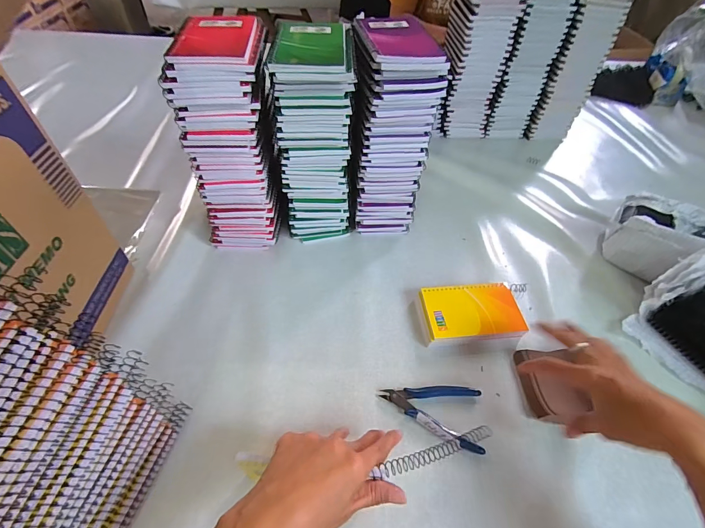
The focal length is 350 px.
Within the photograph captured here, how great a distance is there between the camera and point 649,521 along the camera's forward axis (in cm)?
34.4

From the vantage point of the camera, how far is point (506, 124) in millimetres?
790

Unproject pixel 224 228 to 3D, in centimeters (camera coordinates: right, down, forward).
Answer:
(-19.5, -5.5, 53.2)

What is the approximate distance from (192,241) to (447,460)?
0.483 meters

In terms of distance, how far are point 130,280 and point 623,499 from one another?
2.156 feet

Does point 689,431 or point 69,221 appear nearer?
point 689,431

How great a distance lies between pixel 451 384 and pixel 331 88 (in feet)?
1.255

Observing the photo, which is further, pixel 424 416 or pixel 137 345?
pixel 137 345

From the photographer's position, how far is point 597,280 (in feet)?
1.779

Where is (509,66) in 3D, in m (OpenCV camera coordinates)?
(0.315, -0.396, 0.691)

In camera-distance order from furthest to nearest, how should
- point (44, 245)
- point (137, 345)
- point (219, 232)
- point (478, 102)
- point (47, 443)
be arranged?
point (478, 102) > point (219, 232) > point (137, 345) > point (44, 245) > point (47, 443)

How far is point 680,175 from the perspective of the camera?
74.1 centimetres

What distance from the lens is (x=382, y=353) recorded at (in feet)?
1.489

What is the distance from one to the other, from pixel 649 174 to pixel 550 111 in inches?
9.95

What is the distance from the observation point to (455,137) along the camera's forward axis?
801mm

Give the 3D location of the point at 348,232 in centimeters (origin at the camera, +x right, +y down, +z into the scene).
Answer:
(-0.7, -5.3, 58.9)

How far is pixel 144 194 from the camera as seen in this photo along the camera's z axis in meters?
0.578

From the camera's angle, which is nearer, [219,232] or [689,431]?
[689,431]

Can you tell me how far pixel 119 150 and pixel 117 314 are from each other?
0.503 m

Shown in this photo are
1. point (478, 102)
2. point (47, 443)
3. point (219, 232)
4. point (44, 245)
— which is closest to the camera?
point (47, 443)

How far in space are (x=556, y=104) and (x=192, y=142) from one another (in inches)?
29.12

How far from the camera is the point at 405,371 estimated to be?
0.437 m

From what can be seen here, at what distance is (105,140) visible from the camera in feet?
2.480
